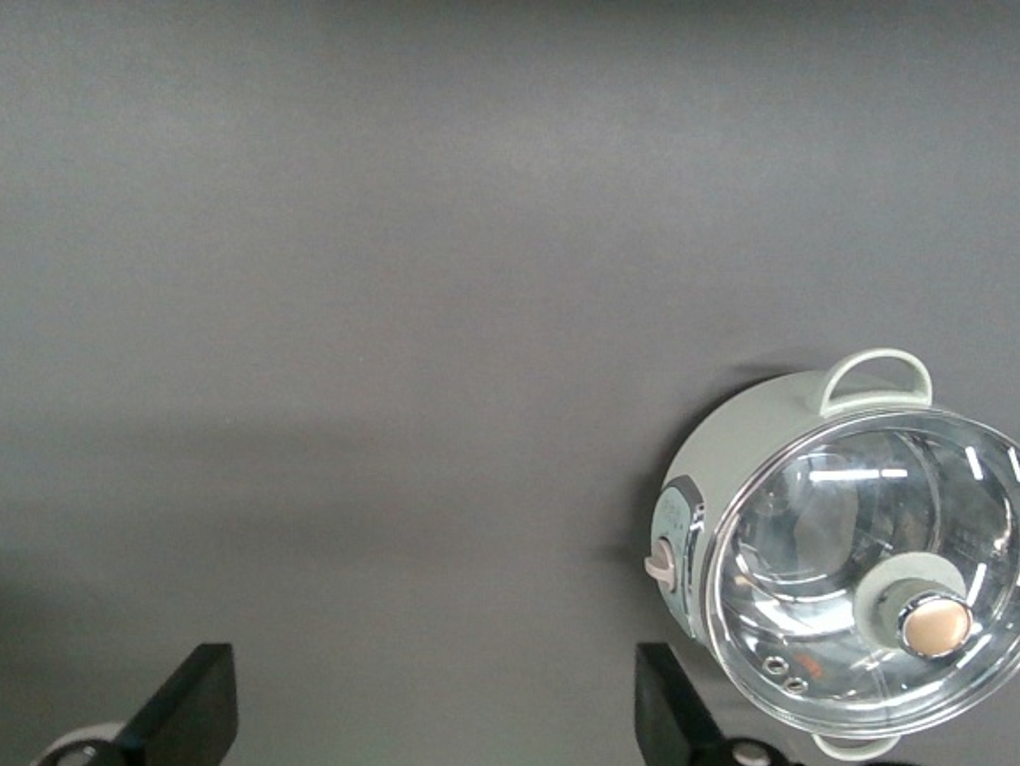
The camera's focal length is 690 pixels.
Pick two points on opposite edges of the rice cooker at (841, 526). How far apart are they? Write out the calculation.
Actual span: about 27.1 cm
Edges: (727, 402), (992, 690)
Apparent span = sqrt((992 - 727)^2 + (690 - 402)^2) = 391 px
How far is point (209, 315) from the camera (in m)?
0.545
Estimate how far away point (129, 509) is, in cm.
58.9
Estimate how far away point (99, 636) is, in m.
0.621
